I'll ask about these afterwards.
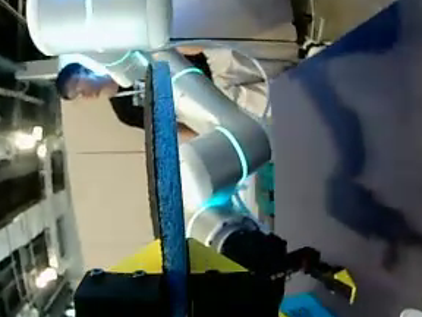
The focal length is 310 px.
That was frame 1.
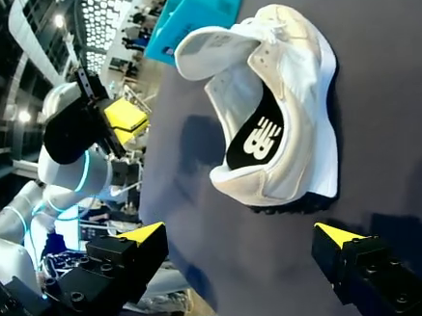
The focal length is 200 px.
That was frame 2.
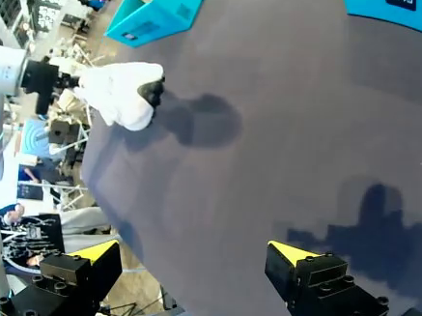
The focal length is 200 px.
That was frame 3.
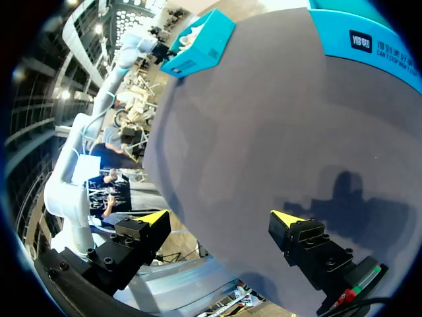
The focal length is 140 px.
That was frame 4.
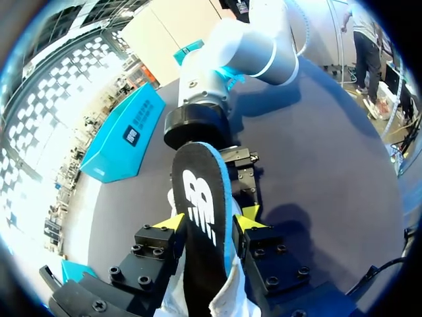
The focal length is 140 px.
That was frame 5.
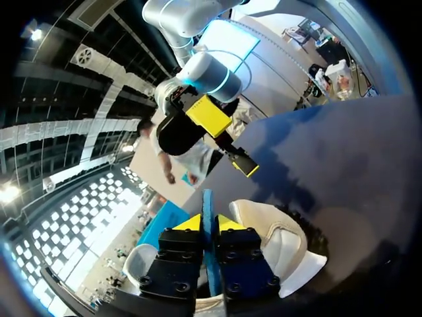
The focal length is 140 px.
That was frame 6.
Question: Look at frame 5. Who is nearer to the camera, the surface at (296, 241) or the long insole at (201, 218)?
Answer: The long insole at (201, 218).

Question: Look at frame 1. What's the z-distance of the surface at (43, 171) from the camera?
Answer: Approximately 19.3 feet.

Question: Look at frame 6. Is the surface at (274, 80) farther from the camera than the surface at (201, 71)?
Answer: Yes.

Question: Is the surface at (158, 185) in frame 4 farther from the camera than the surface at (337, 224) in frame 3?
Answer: Yes.

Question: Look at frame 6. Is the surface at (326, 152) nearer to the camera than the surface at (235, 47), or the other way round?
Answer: The surface at (326, 152).

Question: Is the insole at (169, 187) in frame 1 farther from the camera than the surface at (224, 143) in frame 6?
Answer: No.

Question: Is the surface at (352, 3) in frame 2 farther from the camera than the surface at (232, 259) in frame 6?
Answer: Yes.

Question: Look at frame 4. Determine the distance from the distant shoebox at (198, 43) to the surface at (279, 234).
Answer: Approximately 1.9 feet.

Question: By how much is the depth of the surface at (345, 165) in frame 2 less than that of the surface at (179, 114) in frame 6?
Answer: 0.1 feet.

